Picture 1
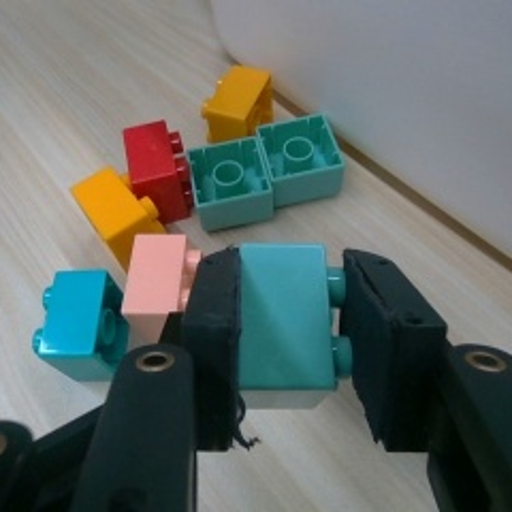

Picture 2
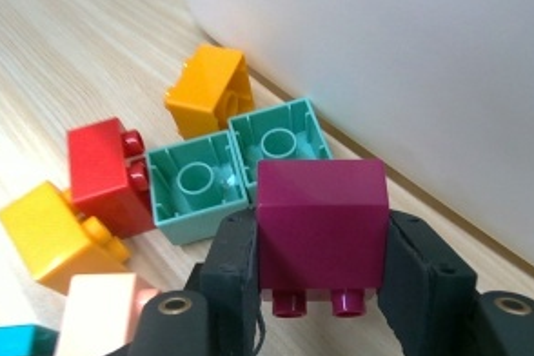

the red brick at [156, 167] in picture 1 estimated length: 1.7 inches.
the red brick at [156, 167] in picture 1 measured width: 1.0 inches.
